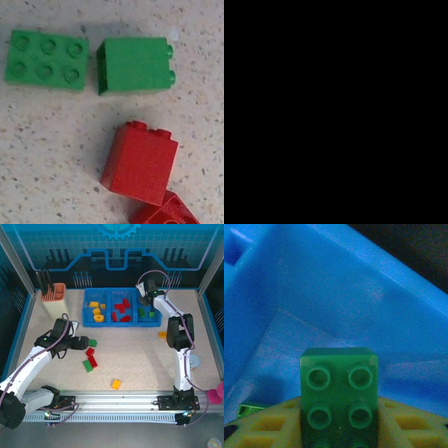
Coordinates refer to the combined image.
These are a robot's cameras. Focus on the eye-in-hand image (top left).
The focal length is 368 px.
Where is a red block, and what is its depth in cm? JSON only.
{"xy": [139, 161], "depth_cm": 21.0}
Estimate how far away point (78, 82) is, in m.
0.22
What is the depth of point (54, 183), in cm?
23.1
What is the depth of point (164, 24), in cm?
25.6
